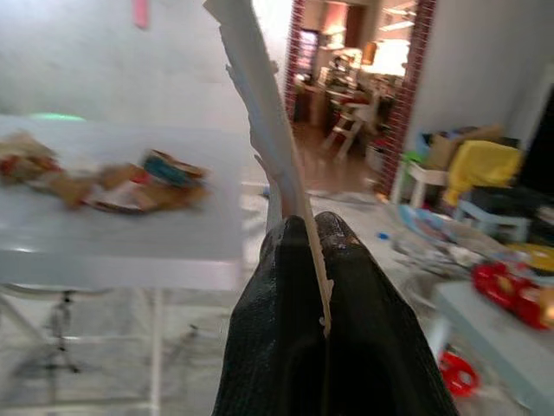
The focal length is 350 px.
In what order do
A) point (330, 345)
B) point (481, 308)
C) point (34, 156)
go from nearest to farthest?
1. point (330, 345)
2. point (34, 156)
3. point (481, 308)

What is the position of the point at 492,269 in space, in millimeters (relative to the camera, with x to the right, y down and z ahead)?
(550, 168, 899)

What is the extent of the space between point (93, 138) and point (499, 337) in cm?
110.6

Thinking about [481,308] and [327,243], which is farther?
[481,308]

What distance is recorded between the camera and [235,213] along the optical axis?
1.815 ft

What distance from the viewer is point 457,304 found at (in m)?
0.872

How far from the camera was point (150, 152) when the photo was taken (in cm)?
63.7

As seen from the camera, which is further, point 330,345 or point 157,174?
point 157,174

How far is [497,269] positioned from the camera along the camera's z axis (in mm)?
900

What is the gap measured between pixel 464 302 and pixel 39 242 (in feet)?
2.962

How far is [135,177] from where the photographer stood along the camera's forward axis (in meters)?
0.589

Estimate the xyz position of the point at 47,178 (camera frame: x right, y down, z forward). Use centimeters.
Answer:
(-38.5, -4.3, 58.6)

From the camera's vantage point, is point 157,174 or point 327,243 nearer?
point 327,243

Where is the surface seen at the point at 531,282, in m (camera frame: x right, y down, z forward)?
(0.605, 0.188, 0.841)

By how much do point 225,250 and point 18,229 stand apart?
261mm

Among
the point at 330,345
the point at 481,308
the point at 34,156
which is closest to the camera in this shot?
the point at 330,345

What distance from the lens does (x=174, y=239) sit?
45.9 centimetres

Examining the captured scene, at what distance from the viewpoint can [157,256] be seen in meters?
0.419

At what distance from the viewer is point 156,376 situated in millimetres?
857

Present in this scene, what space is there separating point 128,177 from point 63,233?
163 mm

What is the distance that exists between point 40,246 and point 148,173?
0.747 feet

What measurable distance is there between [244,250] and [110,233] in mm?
175

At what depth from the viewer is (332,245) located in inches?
2.81
